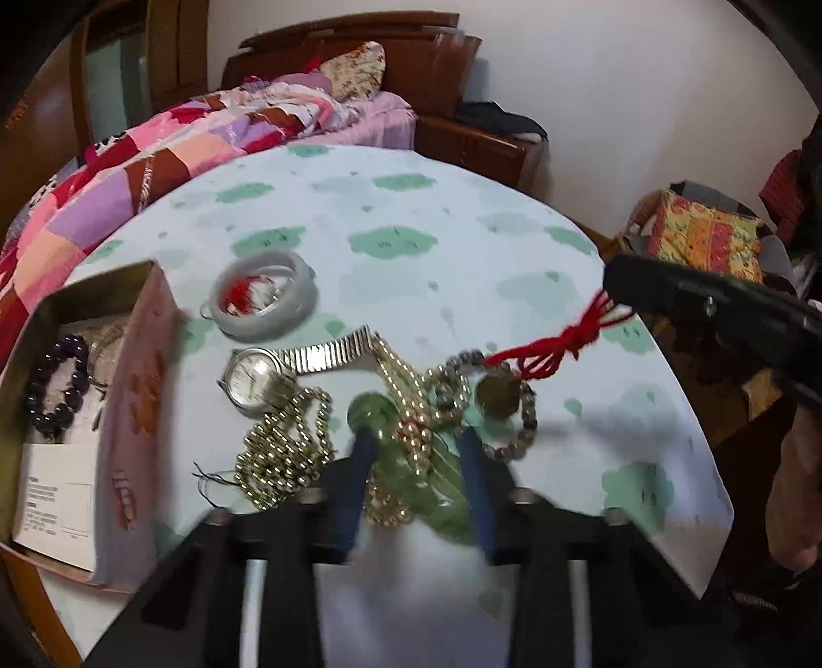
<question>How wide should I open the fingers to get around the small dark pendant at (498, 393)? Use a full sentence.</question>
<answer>The real width of the small dark pendant at (498, 393) is roughly 0.021 m.</answer>
